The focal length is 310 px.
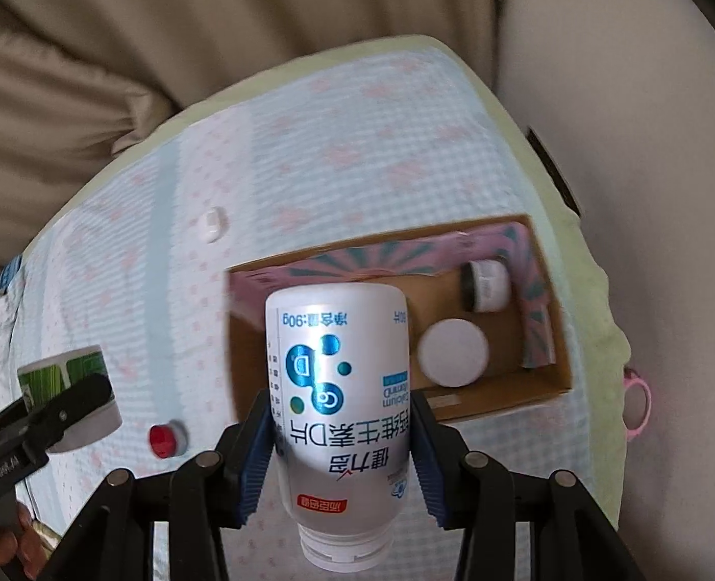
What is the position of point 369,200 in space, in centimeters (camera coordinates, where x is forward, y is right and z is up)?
(38.9, 1.6, 11.6)

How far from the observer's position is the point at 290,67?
0.53 m

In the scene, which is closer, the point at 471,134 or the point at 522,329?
the point at 522,329

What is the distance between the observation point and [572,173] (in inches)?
19.19

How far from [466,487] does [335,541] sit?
0.176 feet

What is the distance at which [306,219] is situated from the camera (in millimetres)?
403

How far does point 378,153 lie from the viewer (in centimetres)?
40.6

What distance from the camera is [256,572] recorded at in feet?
0.91

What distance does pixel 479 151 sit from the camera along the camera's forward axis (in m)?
0.38

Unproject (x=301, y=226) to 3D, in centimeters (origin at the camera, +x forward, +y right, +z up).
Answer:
(40.2, -7.3, 8.5)

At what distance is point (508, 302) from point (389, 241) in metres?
0.15

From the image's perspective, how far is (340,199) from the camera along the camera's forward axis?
40.0 centimetres

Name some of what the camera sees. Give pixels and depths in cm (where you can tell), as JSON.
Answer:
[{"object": "open cardboard box", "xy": [507, 398], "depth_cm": 22.6}, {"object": "white-lidded jar", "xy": [452, 352], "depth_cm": 28.4}, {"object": "pink ring", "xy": [637, 406]}, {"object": "small black-capped bottle", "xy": [487, 286], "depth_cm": 28.3}, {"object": "white calcium bottle", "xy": [339, 411], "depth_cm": 8.3}]

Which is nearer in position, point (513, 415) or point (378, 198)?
point (513, 415)

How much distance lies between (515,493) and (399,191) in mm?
370

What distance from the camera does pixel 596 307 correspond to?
309 mm

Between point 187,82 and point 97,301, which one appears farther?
point 187,82

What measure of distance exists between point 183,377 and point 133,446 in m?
0.18
